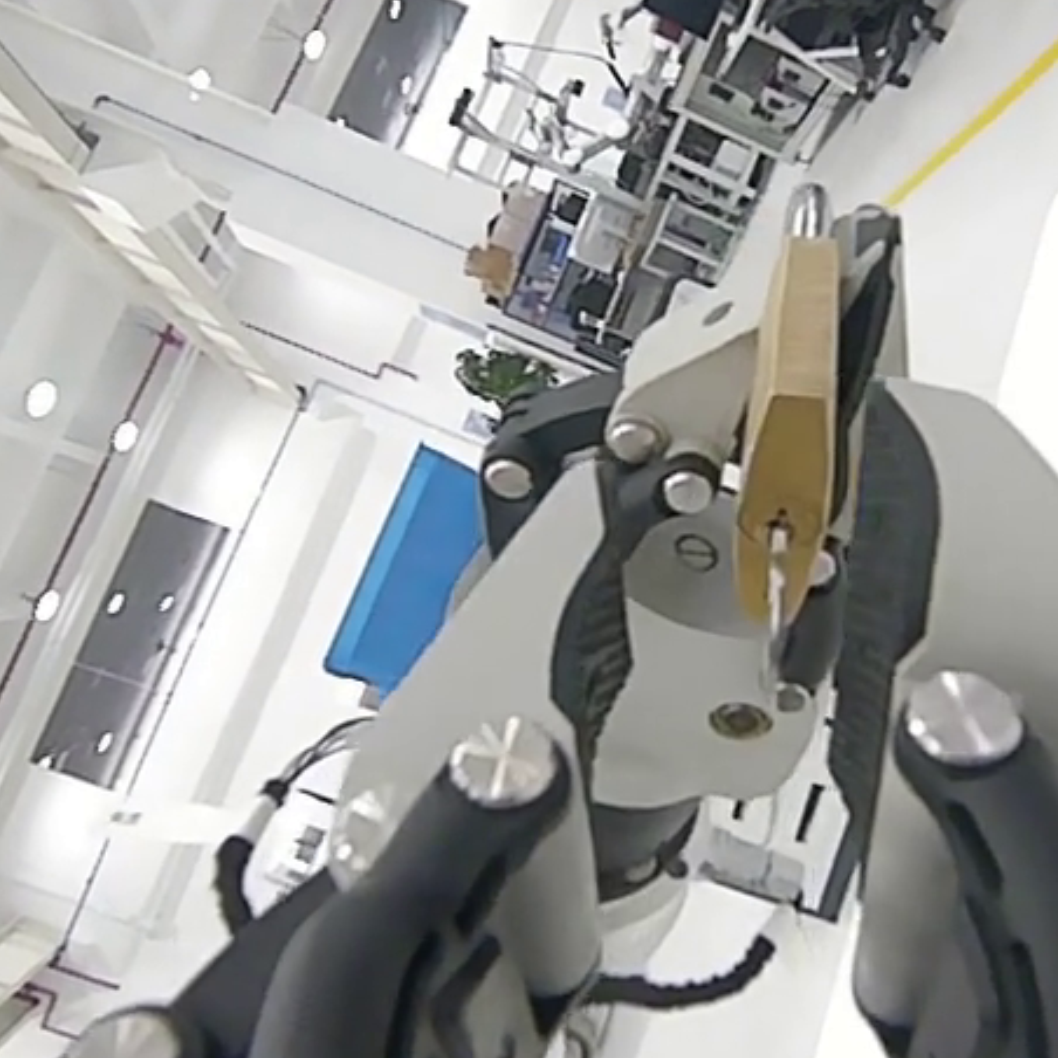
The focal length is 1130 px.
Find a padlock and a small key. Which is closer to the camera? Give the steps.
Padlock: at (797, 410), depth ≈ 13.6 cm
Small key: at (778, 609), depth ≈ 15.6 cm
Comparison: 13.6 < 15.6
Closer: padlock
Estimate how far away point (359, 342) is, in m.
5.679
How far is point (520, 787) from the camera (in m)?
0.085
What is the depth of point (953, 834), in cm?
7.9
